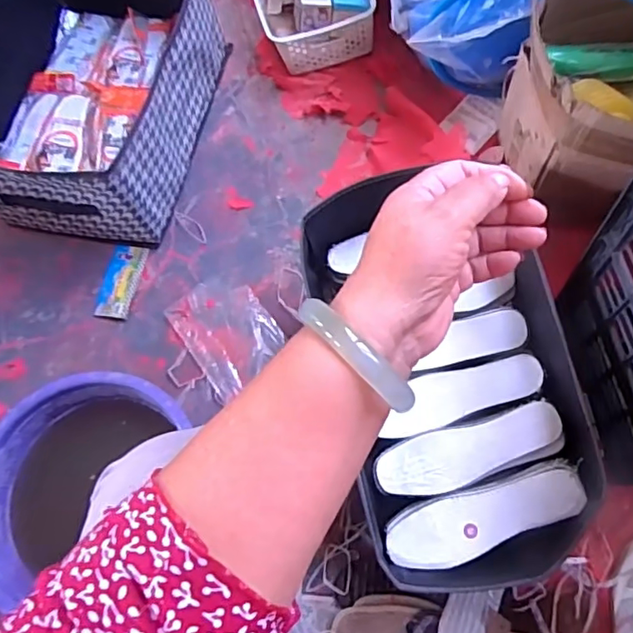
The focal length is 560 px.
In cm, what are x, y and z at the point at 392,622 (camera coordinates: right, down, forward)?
(9.6, 37.8, 67.7)

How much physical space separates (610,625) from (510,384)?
1.073ft

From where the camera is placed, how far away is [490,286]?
0.741 metres

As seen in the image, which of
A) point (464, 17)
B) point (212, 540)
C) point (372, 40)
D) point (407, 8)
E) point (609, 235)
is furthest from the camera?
point (372, 40)

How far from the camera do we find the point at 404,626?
673mm

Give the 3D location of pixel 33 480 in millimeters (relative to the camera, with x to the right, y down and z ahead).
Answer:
(-372, 220, 802)

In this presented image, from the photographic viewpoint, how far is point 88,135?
3.163ft

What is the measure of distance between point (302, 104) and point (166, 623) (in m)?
0.910

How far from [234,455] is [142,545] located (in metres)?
0.054

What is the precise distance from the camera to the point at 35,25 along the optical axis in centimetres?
102.6

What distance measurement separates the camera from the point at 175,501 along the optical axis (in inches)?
10.26

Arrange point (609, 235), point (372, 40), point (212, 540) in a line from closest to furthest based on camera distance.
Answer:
point (212, 540) < point (609, 235) < point (372, 40)

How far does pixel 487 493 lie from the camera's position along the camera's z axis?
0.620 m

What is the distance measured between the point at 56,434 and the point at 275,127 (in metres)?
0.599

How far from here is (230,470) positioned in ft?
0.851

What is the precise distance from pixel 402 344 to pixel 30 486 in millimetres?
707

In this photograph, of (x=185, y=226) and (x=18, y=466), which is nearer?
(x=18, y=466)

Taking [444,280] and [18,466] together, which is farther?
[18,466]

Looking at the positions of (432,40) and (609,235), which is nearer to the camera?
(609,235)

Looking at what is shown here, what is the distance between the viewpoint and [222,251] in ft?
3.032

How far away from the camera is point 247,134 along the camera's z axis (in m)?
1.009

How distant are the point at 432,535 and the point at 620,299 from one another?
1.119ft

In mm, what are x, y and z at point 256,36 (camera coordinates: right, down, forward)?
(-109, -535, 1102)
